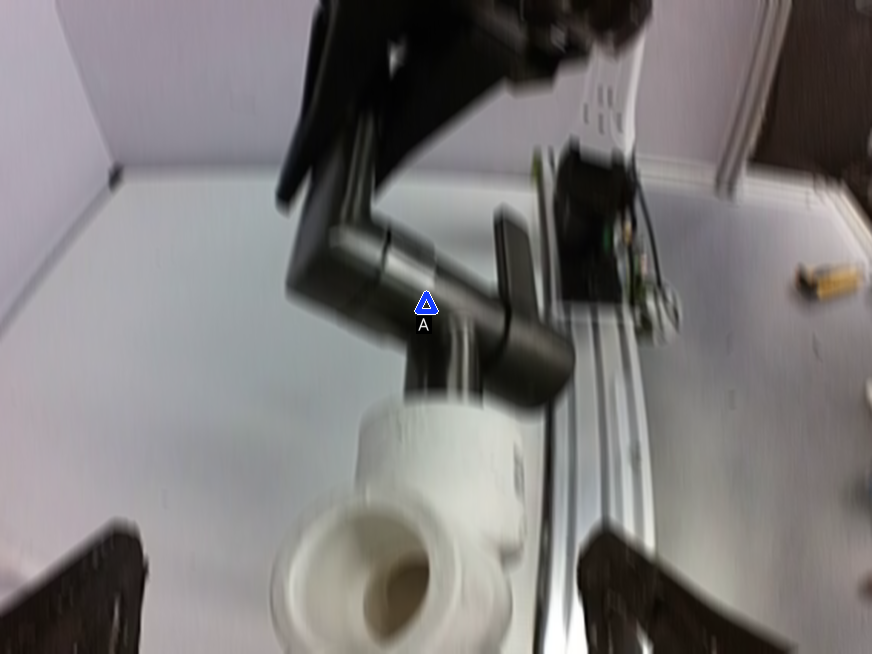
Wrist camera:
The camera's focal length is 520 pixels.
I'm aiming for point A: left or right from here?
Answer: Right.
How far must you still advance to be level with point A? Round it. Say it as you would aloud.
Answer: Five centimetres.
